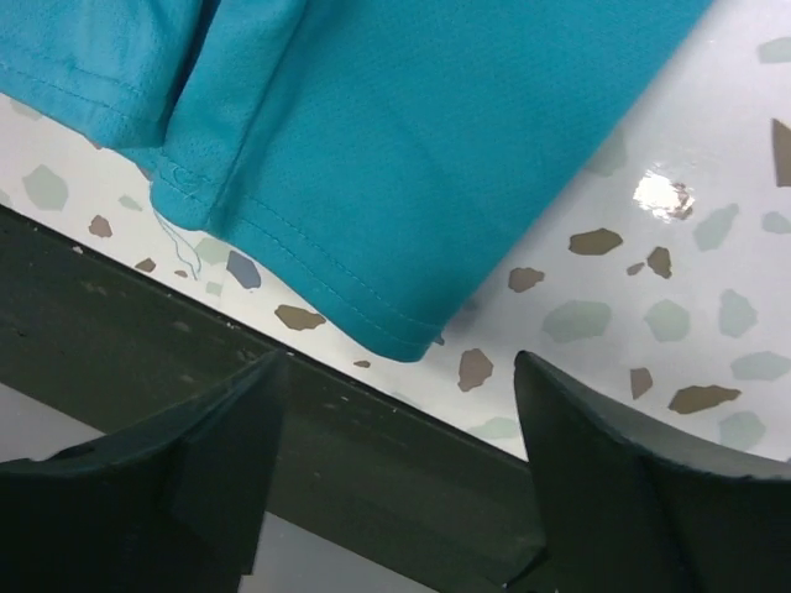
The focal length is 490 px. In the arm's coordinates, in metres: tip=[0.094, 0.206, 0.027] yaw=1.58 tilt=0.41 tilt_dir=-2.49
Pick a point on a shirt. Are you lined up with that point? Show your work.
Shirt: at (371, 148)
Going straight down, the gripper lands at: (404, 353)
Error right in the image ≈ -0.011 m
Error up in the image ≈ 0.060 m
Image right, in the arm's axes = (cos(yaw), sin(yaw)) = (cos(1.58), sin(1.58)) = (-0.009, 1.000)
Image up, in the arm's axes = (-sin(yaw), cos(yaw)) = (-1.000, -0.009)
Move = error right * image right + error up * image up = -0.011 * (-0.009, 1.000) + 0.060 * (-1.000, -0.009) = (-0.060, -0.012) m
New position = tip + move = (0.094, 0.206) + (-0.060, -0.012) = (0.034, 0.194) m
Length of the move = sqrt((-0.060)^2 + (-0.012)^2) = 0.061 m
Lined up (within 0.02 m)? 0.061 >= 0.02, so no
